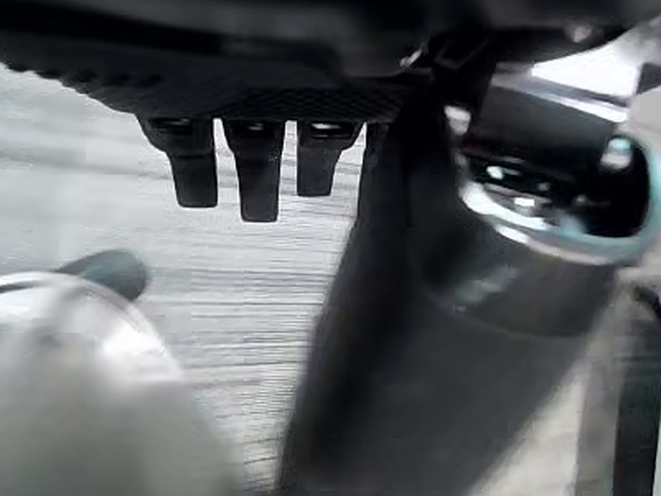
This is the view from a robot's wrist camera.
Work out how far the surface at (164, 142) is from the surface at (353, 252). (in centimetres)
6.8 cm
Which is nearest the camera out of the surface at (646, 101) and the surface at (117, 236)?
The surface at (117, 236)
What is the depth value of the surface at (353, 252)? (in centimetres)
7.5 cm
